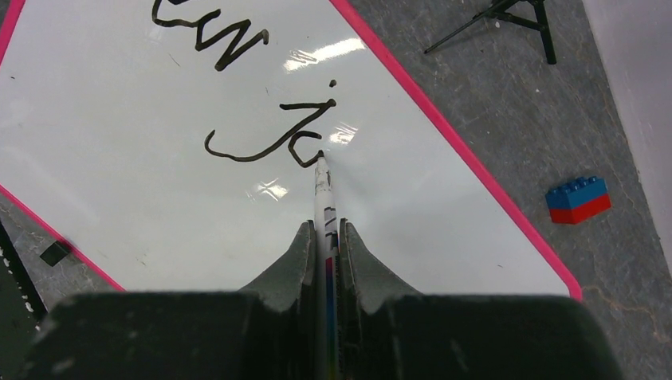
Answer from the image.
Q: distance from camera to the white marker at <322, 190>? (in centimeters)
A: about 15.6 cm
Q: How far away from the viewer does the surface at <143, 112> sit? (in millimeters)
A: about 204 mm
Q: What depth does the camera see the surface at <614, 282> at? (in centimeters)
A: about 47.4 cm
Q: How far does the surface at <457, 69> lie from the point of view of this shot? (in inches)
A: about 16.1 in
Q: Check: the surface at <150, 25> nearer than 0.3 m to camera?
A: yes
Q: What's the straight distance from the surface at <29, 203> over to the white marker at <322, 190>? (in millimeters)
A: about 253 mm
